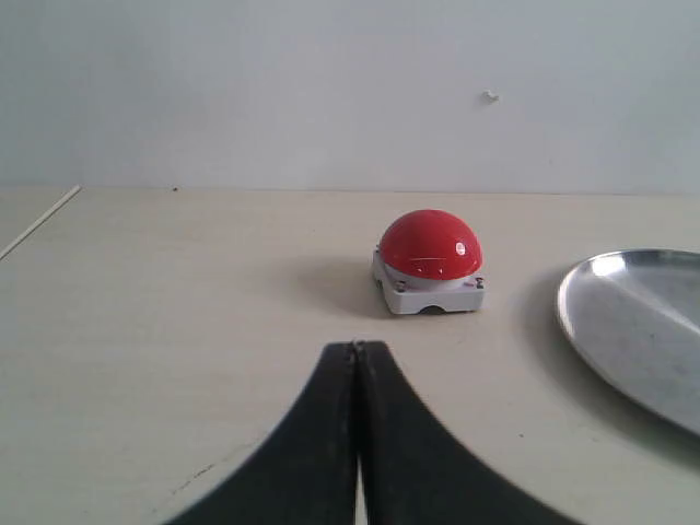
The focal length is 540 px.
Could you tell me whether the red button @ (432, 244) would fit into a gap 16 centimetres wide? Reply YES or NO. YES
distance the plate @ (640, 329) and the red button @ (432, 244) About 18.6 centimetres.
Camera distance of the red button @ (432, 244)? Close to 45.6 centimetres.
